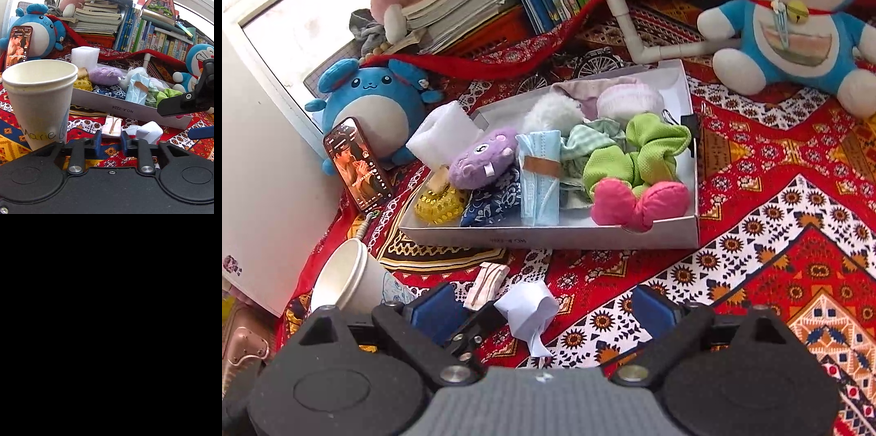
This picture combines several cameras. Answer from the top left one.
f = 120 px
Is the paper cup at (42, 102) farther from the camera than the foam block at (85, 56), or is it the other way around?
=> The foam block
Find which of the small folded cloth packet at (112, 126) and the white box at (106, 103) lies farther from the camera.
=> The white box
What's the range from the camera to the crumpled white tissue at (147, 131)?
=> 15 cm
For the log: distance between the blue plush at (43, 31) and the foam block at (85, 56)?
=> 25 cm
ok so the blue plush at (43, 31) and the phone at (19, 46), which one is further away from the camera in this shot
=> The blue plush
